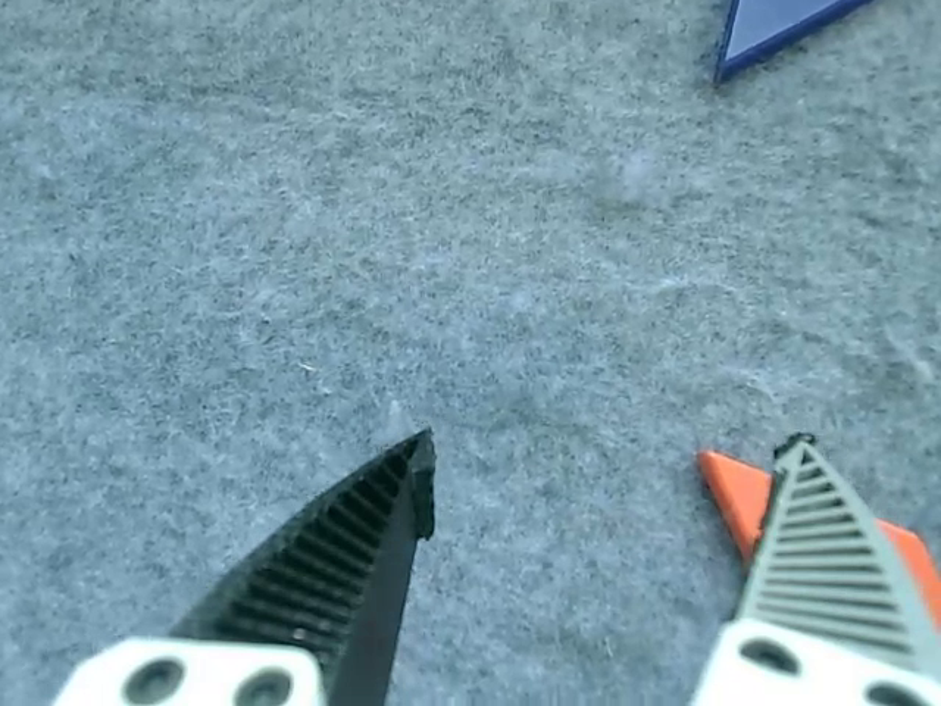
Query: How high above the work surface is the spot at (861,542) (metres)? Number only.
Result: 0.073
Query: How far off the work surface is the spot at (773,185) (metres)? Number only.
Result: 0.000
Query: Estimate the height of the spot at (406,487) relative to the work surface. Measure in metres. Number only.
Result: 0.051
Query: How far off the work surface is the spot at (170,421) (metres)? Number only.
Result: 0.000
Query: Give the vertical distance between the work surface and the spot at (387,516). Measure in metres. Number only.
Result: 0.059
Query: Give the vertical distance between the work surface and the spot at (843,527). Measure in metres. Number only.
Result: 0.070
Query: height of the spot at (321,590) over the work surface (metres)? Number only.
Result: 0.074
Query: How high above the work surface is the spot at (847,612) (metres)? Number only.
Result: 0.082
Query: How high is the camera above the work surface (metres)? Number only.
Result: 0.167
